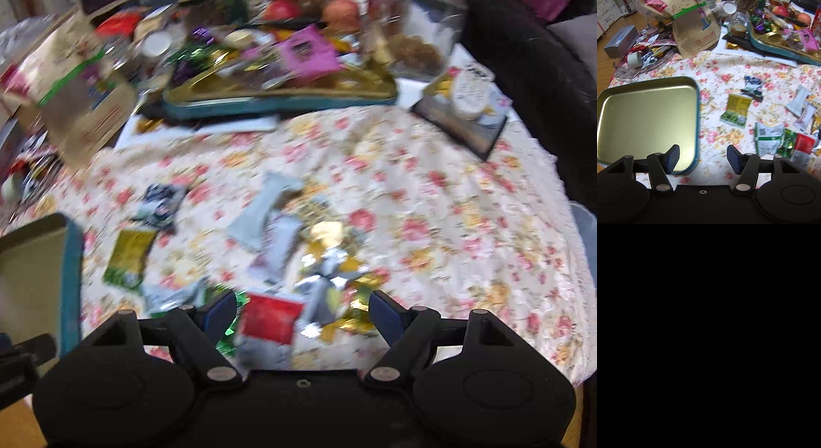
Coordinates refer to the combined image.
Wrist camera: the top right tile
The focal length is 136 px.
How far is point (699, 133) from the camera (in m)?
0.26
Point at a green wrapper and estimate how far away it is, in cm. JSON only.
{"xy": [787, 143], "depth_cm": 21.5}
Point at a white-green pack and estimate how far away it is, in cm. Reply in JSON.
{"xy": [767, 141], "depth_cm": 20.7}
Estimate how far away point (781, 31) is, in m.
0.26
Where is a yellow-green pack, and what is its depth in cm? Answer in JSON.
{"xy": [737, 111], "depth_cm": 25.3}
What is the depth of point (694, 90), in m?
0.29
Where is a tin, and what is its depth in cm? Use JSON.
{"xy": [695, 125], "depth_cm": 26.4}
